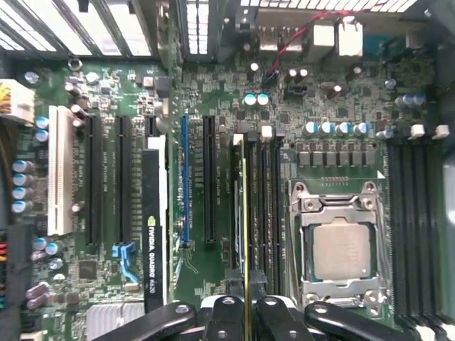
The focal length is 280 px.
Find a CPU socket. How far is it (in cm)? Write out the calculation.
Location: (342, 263)
Edge pixels: (295, 252), (387, 242)
Span in pixels = √((387 - 295)² + (252 - 242)²) = 93 px
Real span ≈ 7.2 cm
Depth = focal length · real span / span in pixels = 280 · 7.2 / 93 = 21.7 cm
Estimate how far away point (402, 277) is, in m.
0.215
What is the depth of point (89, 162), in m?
0.192
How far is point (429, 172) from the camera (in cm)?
22.3
